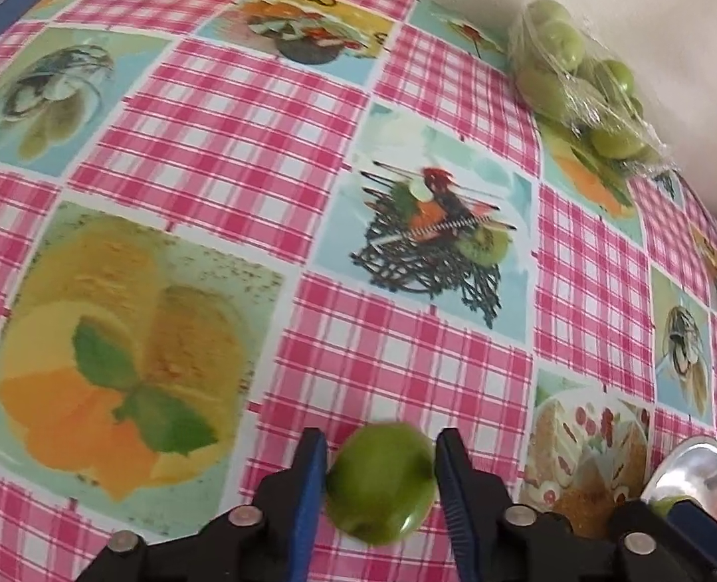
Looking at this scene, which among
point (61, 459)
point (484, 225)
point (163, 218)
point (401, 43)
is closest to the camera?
point (61, 459)

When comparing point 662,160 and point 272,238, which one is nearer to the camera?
point 272,238

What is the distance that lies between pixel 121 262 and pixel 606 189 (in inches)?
13.33

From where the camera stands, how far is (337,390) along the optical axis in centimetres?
16.0

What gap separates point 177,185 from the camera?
0.170m

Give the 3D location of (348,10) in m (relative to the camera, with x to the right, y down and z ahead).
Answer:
(-0.011, -0.226, 0.271)

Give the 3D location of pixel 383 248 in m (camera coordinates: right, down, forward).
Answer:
(0.012, -0.020, 0.193)

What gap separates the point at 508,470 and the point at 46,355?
8.29 inches

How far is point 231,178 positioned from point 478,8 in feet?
1.059

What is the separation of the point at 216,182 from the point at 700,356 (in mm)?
393

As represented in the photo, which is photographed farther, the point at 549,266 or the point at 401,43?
the point at 401,43

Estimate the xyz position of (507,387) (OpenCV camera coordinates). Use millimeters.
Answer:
(73, 46, 186)

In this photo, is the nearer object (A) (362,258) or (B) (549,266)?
(A) (362,258)

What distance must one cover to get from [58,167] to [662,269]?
1.395 feet

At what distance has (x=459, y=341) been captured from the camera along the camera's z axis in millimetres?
187

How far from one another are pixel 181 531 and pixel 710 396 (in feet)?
1.341

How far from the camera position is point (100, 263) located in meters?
0.146

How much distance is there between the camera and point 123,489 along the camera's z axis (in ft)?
0.390

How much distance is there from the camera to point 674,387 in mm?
238

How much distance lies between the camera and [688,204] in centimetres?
36.9

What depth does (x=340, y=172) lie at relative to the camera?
0.201 m

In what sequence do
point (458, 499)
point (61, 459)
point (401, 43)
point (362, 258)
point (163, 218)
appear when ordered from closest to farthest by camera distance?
1. point (458, 499)
2. point (61, 459)
3. point (163, 218)
4. point (362, 258)
5. point (401, 43)

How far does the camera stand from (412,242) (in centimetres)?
19.9
